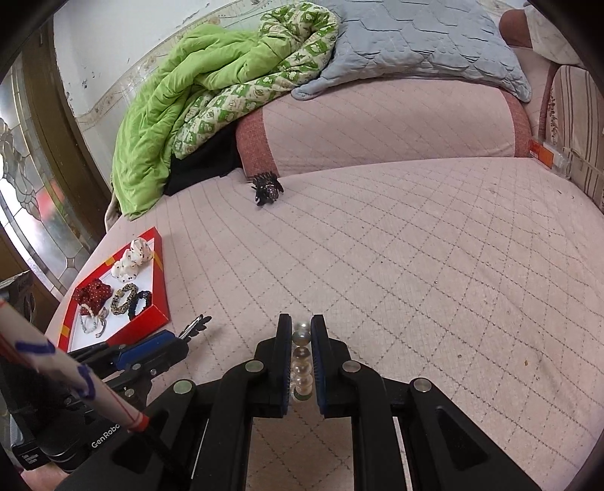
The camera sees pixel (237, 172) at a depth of 589 mm.
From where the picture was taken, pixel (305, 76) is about 397 mm away.
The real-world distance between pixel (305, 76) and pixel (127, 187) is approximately 564 mm.
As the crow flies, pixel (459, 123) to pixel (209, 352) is 621 mm.
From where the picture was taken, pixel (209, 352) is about 211 mm away.
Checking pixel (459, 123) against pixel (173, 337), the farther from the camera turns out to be pixel (459, 123).
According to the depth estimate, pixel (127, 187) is 517 mm from the camera.
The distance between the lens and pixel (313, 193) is 387 mm.
